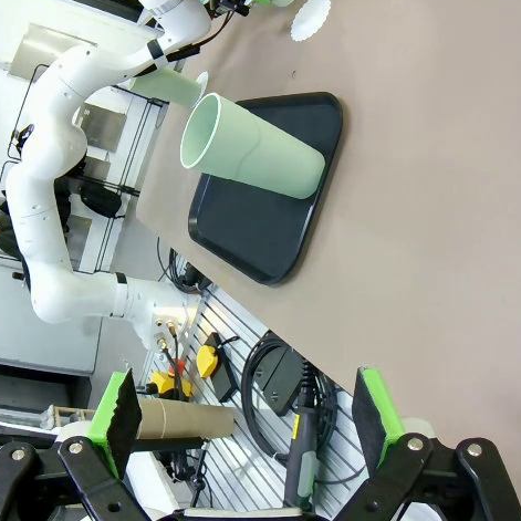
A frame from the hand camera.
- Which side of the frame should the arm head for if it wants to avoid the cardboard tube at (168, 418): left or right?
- right
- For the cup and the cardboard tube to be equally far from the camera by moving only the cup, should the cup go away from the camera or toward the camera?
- away from the camera
